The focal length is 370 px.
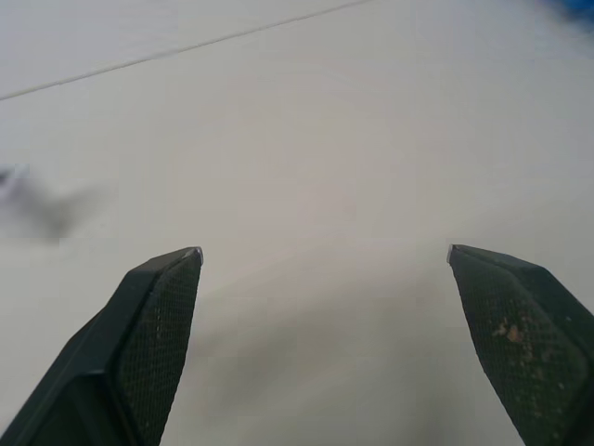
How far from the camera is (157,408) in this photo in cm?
6.9

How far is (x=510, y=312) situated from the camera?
7.3cm

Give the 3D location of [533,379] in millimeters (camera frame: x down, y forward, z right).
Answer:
(29, 66, 43)

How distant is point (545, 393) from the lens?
0.063 m

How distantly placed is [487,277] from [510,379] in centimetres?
2.1

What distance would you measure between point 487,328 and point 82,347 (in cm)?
8.1

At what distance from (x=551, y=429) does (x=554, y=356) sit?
0.043 ft

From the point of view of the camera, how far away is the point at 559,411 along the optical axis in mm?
61

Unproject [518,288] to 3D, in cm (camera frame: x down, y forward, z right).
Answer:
(1.2, 7.0, 4.3)

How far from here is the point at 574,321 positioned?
6.1 centimetres

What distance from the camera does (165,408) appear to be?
7.3 cm

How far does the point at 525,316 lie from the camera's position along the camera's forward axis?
2.69 inches

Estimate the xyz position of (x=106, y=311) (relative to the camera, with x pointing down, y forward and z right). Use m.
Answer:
(0.016, 0.065, -0.034)

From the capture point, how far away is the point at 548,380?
6.3cm

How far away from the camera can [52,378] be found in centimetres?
5.7

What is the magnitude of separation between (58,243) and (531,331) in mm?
187

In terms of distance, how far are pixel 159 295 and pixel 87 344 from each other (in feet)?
0.050
